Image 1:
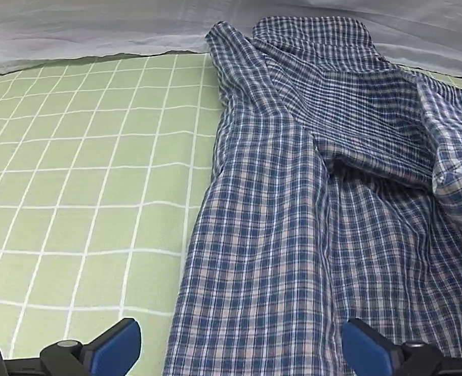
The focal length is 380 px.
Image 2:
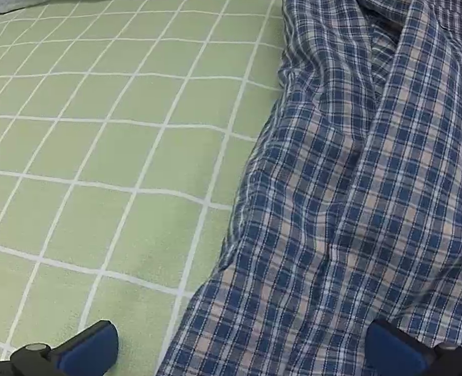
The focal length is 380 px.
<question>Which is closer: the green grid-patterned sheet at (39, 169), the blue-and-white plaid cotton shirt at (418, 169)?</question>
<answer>the blue-and-white plaid cotton shirt</answer>
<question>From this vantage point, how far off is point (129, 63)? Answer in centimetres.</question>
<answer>25.5cm</answer>
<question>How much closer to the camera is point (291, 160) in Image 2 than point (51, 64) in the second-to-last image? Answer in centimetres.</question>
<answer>32.1cm</answer>
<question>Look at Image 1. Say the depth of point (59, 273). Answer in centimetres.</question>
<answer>25.1cm</answer>
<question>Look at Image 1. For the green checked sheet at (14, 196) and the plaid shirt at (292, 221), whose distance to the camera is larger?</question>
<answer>the green checked sheet</answer>
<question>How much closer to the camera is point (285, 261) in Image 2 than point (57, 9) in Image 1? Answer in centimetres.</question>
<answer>33.3cm</answer>
